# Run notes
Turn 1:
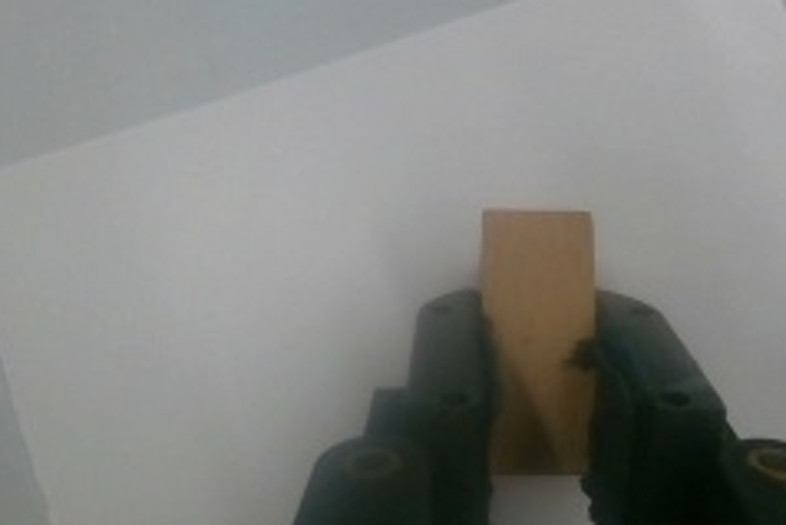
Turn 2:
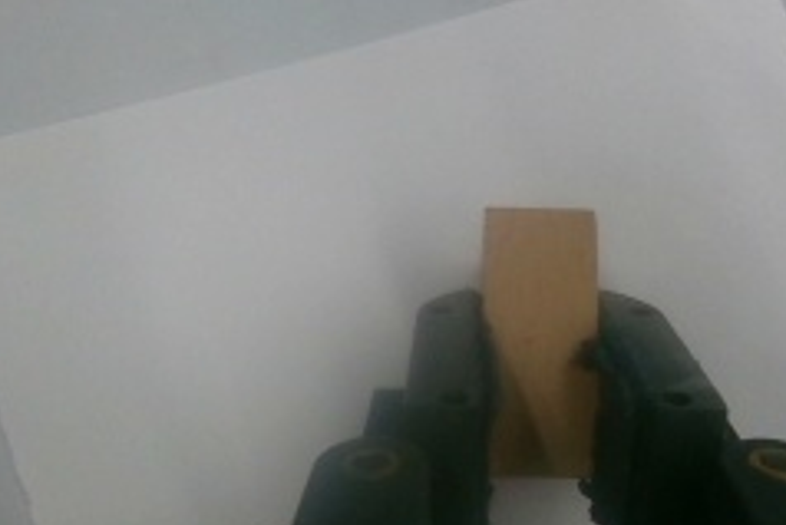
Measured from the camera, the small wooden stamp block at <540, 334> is 9.2 cm away.
